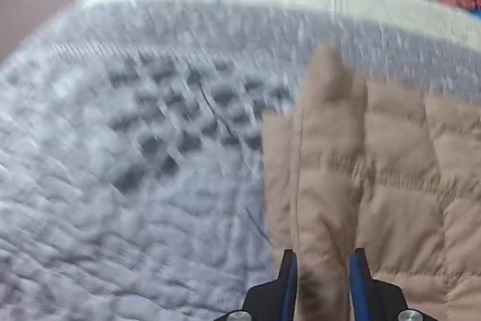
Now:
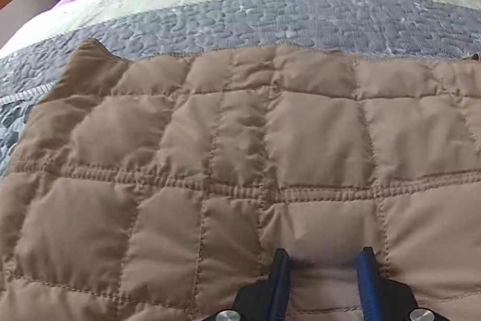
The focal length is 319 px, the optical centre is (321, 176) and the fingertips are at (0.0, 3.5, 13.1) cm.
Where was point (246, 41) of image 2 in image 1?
[421, 79]
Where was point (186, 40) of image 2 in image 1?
[364, 58]
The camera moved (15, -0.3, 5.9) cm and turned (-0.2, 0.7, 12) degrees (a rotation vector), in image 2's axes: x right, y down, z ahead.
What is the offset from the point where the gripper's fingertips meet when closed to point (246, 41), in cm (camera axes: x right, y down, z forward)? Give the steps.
Match in image 1: (421, 79)
Lens distortion: too large to triangulate
Estimated depth ~ 27.3 cm
Right of the camera ~ -7.0 cm
Down from the camera ~ -12.6 cm
From the fingertips = (right, down, depth) - fingertips = (-7.0, -12.6, 27.3) - (0.0, 3.5, 13.1) = (-7.0, -16.1, 14.2) cm
Between the fingers? no
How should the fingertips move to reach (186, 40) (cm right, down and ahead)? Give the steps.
Match in image 1: (364, 58)
Lens distortion: too large to triangulate
Estimated depth ~ 27.6 cm
Right of the camera ~ -13.5 cm
Down from the camera ~ -13.5 cm
From the fingertips = (right, down, depth) - fingertips = (-13.5, -13.5, 27.6) - (0.0, 3.5, 13.1) = (-13.5, -17.0, 14.5) cm
Between the fingers? no
